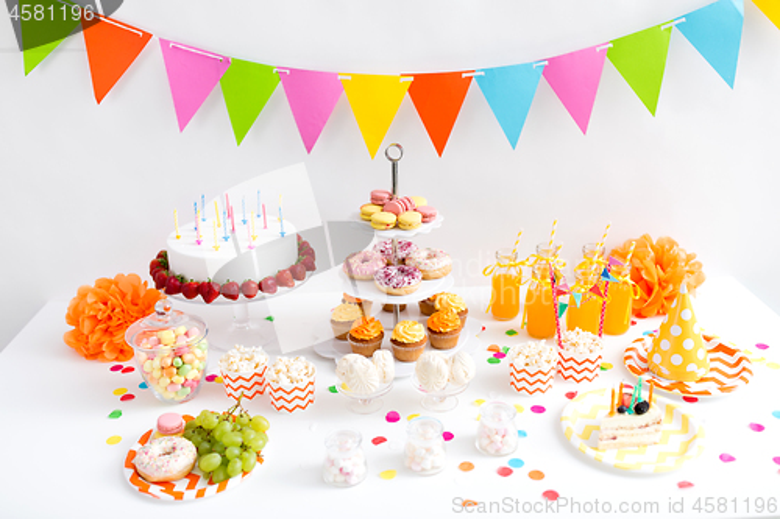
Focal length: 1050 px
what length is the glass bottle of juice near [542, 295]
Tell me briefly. Along its longest axis, the glass bottle of juice near [542, 295] measures 0.6 feet.
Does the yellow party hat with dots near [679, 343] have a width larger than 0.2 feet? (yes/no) Yes.
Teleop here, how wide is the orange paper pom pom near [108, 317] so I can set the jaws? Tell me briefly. The orange paper pom pom near [108, 317] is approximately 0.6 feet in width.
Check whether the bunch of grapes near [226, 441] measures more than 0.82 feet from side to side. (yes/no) No.
